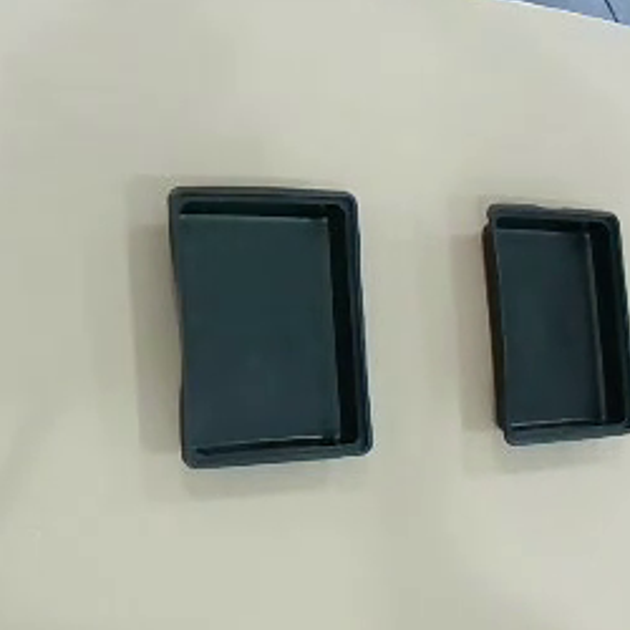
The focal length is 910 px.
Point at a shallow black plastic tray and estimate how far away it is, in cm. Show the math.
Position in the image: (268, 258)
Edges: (262, 190), (277, 459)
Apparent size = √((277 - 262)² + (459 - 190)²) = 269 px
Physical size ≈ 18.8 cm
Distance from the camera = focal length × physical size / apparent size = 910 × 18.8 / 269 = 63.6 cm
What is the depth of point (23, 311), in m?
0.587
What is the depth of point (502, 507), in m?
0.715
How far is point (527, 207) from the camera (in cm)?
69.4
